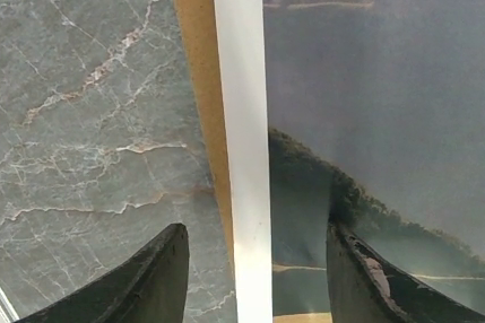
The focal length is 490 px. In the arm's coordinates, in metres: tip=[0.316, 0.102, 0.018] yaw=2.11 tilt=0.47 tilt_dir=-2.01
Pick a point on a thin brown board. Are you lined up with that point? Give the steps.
Thin brown board: pixel (184, 14)
Going straight down, the gripper lands at: (262, 220)
Error right in the picture ≈ -0.020 m
Error up in the picture ≈ 0.063 m
Picture right, in the arm's axes = (cos(yaw), sin(yaw)) = (cos(2.11), sin(2.11)) = (-0.513, 0.858)
Picture up, in the arm's axes = (-sin(yaw), cos(yaw)) = (-0.858, -0.513)
Move = error right · picture right + error up · picture up = -0.020 · (-0.513, 0.858) + 0.063 · (-0.858, -0.513) = (-0.044, -0.049) m
Target = tip + move = (0.316, 0.102) + (-0.044, -0.049) = (0.272, 0.053) m
Length of the move = √((-0.044)² + (-0.049)²) = 0.066 m
Lined up (within 0.02 m)? 0.066 ≥ 0.02, so no
